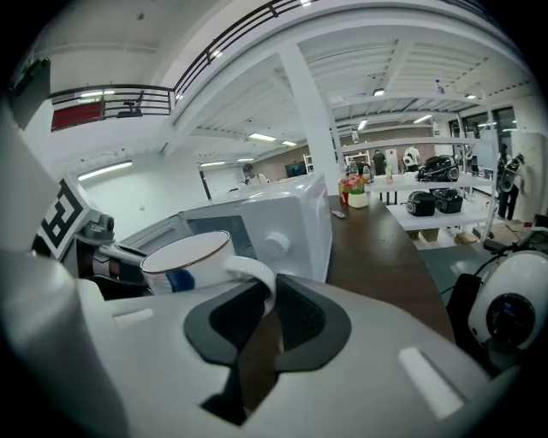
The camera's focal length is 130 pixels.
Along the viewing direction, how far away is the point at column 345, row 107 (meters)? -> 0.893
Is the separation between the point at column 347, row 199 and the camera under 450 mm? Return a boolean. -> false
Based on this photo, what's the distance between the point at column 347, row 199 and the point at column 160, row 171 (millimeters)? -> 4022
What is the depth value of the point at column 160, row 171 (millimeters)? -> 2634
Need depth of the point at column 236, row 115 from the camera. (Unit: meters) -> 2.369
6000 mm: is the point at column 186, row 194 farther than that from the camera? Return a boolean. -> false
